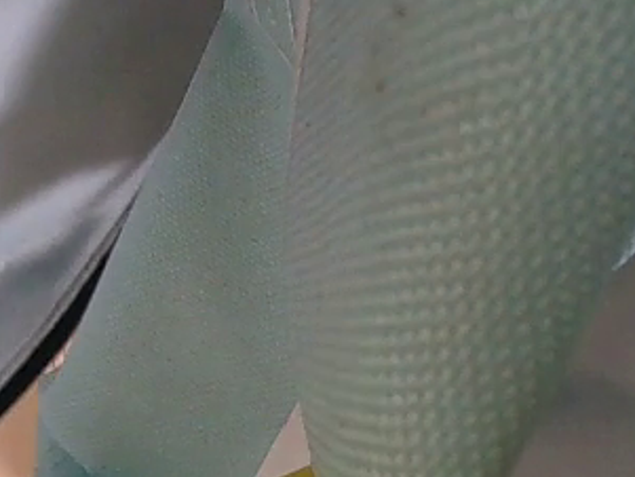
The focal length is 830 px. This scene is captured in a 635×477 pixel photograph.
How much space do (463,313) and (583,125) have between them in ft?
0.046

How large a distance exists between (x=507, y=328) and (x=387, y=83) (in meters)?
0.018

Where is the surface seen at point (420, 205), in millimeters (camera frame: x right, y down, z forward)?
(7, -2, 54)

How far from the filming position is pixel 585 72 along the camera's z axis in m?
0.048

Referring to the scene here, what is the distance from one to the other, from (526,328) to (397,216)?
11 mm

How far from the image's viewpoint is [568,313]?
0.053m

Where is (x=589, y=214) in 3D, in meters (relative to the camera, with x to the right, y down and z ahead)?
(0.017, -0.002, 0.051)

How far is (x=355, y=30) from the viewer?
58mm

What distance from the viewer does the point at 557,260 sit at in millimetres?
52

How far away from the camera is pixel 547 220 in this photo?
51 mm

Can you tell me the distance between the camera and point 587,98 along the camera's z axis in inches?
1.91

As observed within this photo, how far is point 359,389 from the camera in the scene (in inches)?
2.30

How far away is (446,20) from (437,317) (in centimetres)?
1.9

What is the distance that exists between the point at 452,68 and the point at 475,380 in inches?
0.80

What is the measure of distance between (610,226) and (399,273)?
0.045 ft

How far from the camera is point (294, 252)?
0.219 ft

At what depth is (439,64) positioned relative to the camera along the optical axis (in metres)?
0.052

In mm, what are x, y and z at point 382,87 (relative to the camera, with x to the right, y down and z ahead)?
(4, -10, 55)
